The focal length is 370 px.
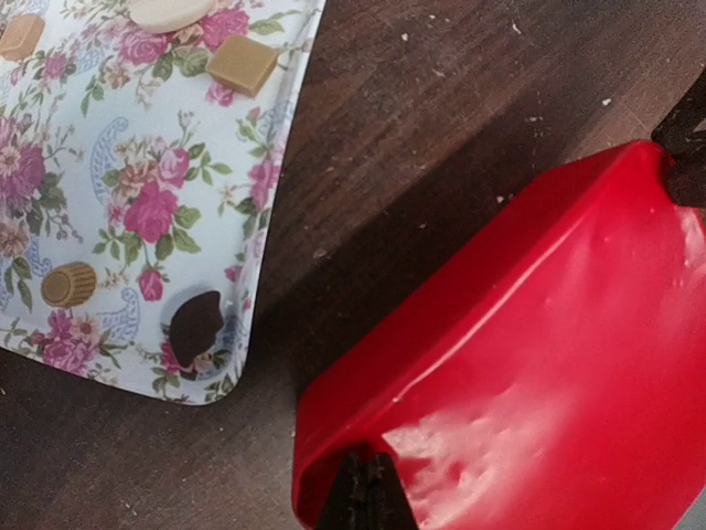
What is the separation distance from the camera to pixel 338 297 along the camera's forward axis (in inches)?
6.08

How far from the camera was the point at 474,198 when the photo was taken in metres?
0.161

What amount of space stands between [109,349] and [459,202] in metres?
0.170

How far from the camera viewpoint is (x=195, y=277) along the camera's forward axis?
14.3cm

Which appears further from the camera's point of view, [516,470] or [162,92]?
[162,92]

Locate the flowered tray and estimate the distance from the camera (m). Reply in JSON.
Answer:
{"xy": [132, 210], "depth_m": 0.137}

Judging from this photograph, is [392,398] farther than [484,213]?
No

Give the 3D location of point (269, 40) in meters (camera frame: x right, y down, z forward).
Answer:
(-0.042, -0.106, 0.142)

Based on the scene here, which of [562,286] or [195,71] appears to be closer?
[562,286]

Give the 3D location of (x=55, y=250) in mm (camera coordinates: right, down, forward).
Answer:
(-142, -12, 131)

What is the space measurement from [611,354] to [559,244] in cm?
4.3

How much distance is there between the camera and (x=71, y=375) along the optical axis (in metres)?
0.138

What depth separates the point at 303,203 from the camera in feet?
0.495

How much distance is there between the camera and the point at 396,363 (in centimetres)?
10.6

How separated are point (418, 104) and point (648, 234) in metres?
0.111

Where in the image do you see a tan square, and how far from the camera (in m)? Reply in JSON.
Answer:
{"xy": [243, 64], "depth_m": 0.125}

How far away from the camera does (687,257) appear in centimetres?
10.5

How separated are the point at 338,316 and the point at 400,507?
96 mm

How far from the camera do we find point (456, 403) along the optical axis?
95mm
